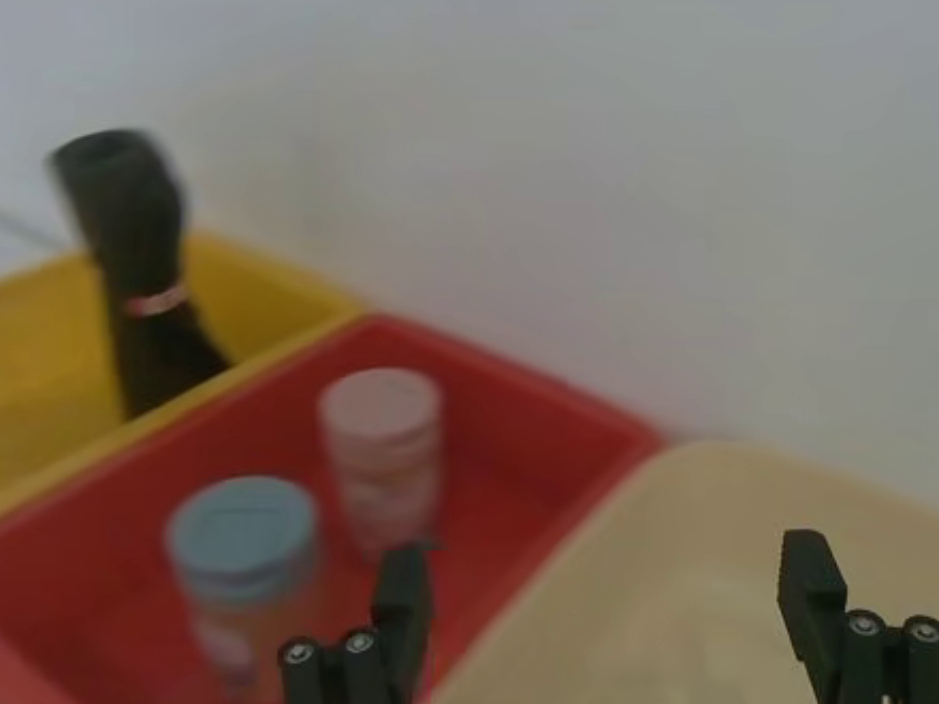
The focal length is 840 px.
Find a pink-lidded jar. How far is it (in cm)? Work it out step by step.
Position in the image: (380, 412)
Opposite edges: (335, 475), (441, 448)
Size in the image = √((441 - 335)² + (475 - 448)²) = 109 px
Real size ≈ 4.7 cm
Depth = focal length × real size / size in the image = 840 × 4.7 / 109 = 36.2 cm
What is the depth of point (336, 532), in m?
0.403
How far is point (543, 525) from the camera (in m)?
0.420
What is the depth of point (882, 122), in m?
0.288
